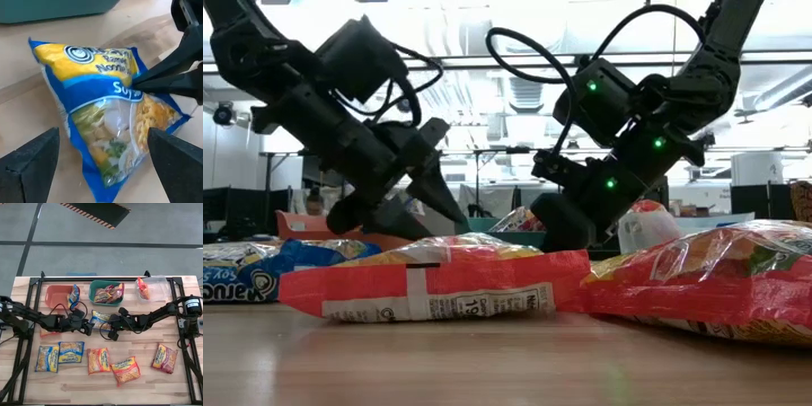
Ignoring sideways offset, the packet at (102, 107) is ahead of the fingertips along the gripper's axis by 1 inch.
